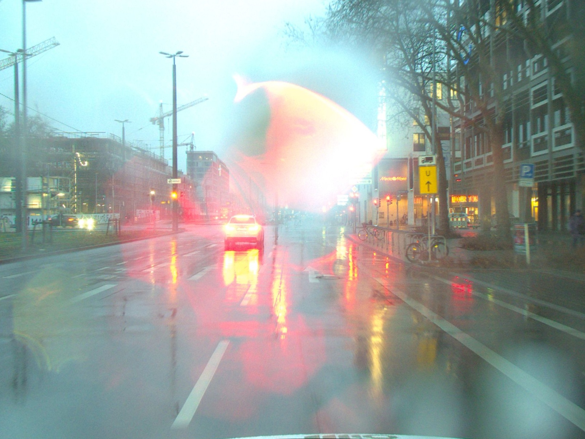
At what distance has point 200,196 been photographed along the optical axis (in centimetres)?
5116

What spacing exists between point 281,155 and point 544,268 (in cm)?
3560

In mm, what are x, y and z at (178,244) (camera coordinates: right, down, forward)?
(-9741, 2024, 50920)

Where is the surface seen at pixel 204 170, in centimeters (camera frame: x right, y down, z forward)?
(-755, -401, 5116)

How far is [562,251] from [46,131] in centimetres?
2083

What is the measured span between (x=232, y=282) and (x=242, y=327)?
2096cm

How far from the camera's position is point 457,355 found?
19.1 metres

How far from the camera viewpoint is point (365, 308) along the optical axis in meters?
50.8

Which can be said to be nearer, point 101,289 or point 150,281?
point 101,289

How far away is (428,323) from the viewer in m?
19.7

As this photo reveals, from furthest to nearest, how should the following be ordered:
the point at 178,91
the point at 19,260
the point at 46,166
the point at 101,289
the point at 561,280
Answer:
the point at 178,91, the point at 46,166, the point at 19,260, the point at 561,280, the point at 101,289

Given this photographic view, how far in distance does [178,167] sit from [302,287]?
14.4 m

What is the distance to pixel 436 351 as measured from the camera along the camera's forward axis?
773 inches

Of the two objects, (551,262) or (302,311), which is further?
(302,311)

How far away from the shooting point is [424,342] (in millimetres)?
19713

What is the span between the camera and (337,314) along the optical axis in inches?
2007

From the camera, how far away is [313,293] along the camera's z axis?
2014 inches

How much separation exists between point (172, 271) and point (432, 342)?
3462 cm

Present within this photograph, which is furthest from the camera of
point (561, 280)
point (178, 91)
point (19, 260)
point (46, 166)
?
point (178, 91)

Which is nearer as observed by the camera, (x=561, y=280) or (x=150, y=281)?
(x=561, y=280)

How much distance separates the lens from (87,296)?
11.5 metres

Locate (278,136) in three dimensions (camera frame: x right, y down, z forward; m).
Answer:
(-1.21, -6.84, 51.01)

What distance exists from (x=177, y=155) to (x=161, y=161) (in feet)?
4.65
